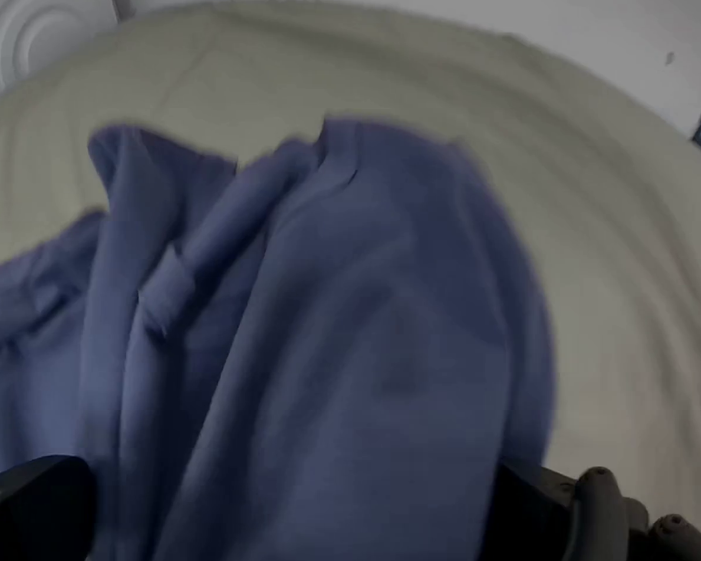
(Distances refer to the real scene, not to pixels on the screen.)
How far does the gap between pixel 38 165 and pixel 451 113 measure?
1.116ft

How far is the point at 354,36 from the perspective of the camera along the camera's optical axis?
344mm

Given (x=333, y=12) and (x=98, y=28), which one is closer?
(x=333, y=12)

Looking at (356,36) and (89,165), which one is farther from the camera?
(356,36)

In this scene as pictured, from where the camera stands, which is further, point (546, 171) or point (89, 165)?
point (546, 171)

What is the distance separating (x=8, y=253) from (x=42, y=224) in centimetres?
3.1

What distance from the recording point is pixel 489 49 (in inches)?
16.39

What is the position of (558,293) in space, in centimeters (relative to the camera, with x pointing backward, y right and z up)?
(-16.0, 11.2, -0.5)

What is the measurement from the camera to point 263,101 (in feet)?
0.750

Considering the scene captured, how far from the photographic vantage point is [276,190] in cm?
12.5

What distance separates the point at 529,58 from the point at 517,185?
44.1 cm

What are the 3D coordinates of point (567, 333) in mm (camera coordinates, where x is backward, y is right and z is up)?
(-149, 111, -24)

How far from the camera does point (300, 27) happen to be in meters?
0.358

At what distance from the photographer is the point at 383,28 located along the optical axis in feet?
1.284

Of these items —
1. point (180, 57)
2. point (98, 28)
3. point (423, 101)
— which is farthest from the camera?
point (98, 28)

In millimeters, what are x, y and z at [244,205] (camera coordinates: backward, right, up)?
(-116, -38, 28)

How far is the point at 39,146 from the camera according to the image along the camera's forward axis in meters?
0.196

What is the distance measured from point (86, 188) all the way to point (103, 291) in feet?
0.469

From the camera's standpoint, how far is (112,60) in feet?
1.001

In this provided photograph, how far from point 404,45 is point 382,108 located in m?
0.197

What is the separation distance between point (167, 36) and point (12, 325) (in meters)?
0.462

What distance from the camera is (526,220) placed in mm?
185

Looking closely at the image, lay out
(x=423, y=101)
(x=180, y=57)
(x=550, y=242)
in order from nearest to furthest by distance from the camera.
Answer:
(x=550, y=242)
(x=423, y=101)
(x=180, y=57)
